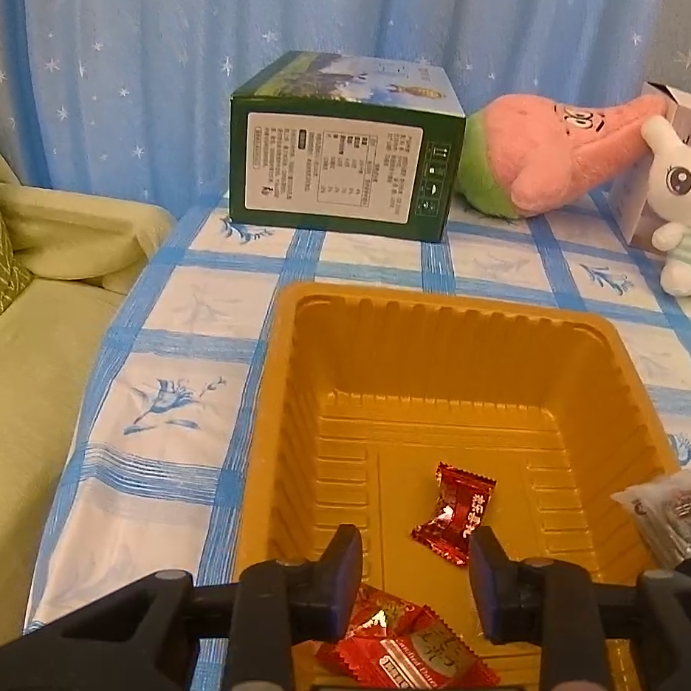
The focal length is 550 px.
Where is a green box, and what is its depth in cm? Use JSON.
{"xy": [340, 142], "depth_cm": 43.5}
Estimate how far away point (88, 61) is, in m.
0.77
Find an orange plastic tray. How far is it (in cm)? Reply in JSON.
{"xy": [381, 385], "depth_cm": 35.5}
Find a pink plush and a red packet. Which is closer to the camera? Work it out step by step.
Pink plush: pixel (533, 152), depth ≈ 50.3 cm
Red packet: pixel (463, 502), depth ≈ 29.0 cm
Depths: 29.0 < 50.3
Answer: red packet
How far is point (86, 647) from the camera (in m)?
0.06
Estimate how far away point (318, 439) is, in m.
0.33
